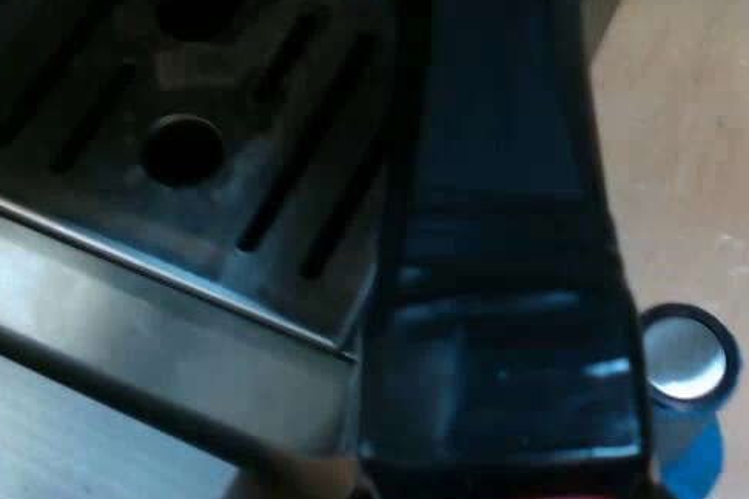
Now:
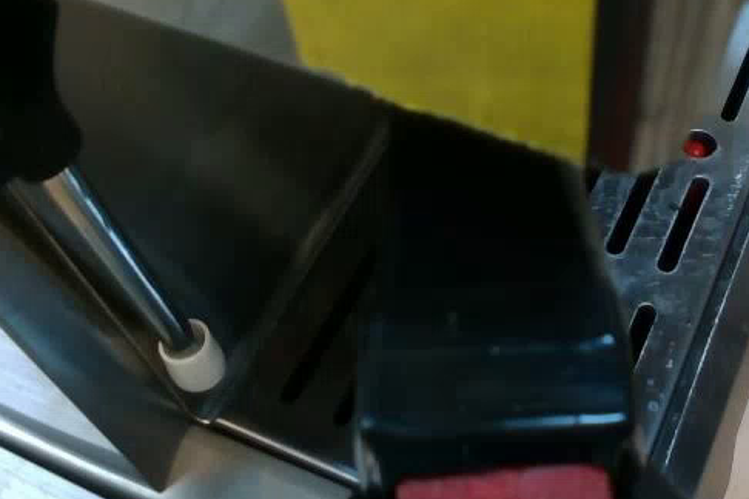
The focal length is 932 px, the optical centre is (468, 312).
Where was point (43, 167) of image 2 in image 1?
out of view
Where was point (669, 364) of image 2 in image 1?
hidden
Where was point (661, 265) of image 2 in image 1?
hidden
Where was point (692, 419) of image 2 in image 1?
hidden
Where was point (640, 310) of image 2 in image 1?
hidden
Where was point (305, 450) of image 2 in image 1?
[16, 197]
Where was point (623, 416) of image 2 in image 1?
on the gripper
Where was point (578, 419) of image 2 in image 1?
moved
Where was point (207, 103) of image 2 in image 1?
out of view
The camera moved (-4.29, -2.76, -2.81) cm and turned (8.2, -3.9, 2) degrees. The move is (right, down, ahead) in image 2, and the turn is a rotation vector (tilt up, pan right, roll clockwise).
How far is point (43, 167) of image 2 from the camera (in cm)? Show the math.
Match in image 1: out of view, so can't triangulate
Depth by eye ≈ 15.3 cm
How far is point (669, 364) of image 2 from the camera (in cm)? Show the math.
Match in image 1: hidden, so can't triangulate
Depth by eye ≈ 25.3 cm
